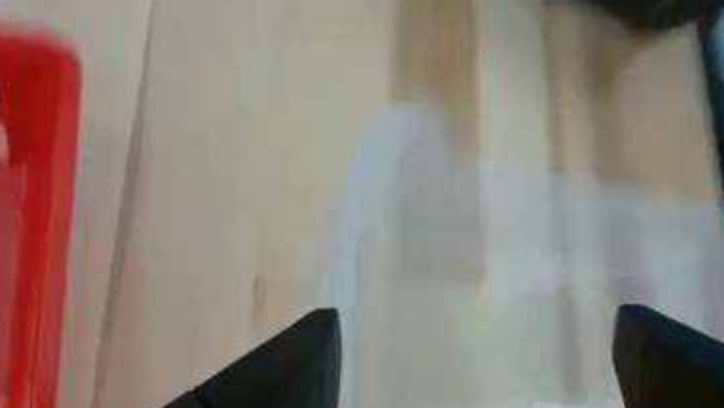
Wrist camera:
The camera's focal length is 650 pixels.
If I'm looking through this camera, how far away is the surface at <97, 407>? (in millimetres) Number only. 194
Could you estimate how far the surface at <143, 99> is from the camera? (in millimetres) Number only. 230
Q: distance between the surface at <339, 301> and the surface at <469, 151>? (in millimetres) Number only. 89
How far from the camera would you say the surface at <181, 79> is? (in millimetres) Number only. 238
